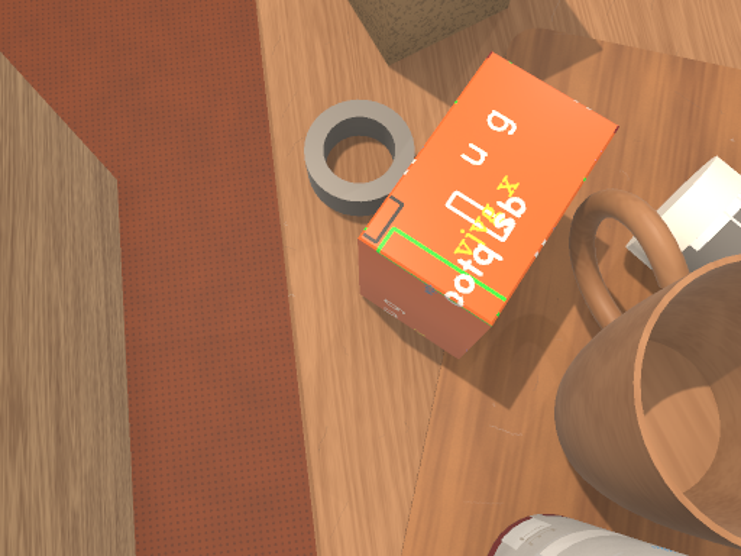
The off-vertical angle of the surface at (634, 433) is 1°.
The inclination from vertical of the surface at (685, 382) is 90°.
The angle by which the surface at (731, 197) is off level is 8°.
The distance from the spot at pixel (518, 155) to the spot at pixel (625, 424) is 3.7 inches.
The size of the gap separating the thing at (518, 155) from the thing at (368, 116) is 0.4 inches.
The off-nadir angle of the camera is 14°.
